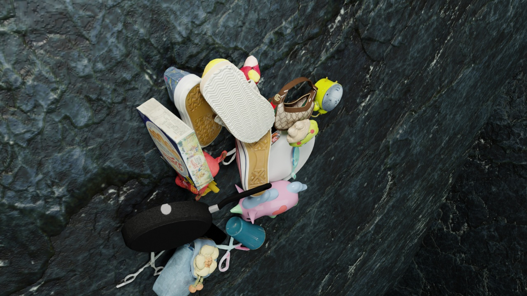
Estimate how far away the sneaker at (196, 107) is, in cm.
76.0
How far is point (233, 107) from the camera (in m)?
0.733
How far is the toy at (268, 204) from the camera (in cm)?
108.1
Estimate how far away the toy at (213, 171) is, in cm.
87.1
